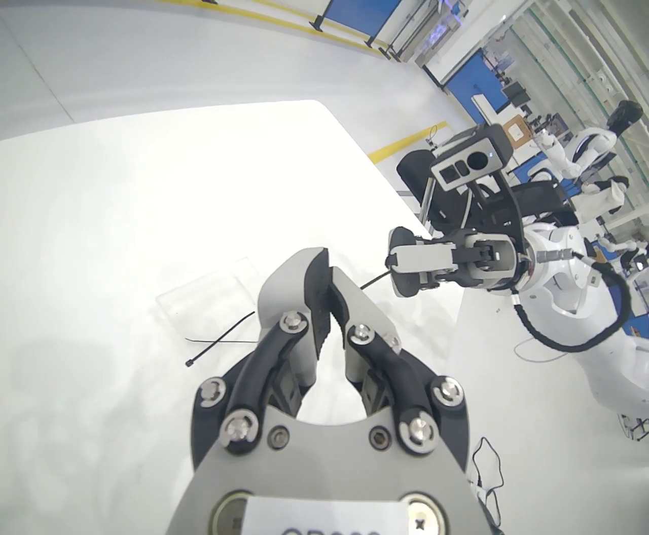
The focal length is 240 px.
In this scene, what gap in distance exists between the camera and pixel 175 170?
0.297m

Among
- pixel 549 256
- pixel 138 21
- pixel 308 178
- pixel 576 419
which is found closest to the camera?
pixel 549 256

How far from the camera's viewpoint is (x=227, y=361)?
242 mm

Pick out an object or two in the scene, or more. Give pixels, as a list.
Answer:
- thin black zip tie (373, 280)

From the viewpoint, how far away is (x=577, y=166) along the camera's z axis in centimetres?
174.8

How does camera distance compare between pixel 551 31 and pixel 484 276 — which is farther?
pixel 551 31

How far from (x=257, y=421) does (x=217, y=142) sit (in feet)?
1.301

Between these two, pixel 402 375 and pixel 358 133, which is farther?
pixel 358 133

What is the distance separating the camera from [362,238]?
454 millimetres

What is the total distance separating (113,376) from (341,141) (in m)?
0.570

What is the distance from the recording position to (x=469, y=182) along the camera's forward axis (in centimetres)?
23.2

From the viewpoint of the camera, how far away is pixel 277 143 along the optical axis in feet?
1.409

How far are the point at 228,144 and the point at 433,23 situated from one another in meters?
5.875

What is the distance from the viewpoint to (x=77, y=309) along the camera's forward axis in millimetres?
194

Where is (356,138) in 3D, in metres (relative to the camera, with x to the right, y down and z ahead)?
(0.239, -1.180, 2.186)

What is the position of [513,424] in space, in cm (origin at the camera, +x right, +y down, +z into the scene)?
(132.0, 113.6, 164.8)

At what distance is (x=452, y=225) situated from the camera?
43.70 inches

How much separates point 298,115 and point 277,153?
14.9 centimetres
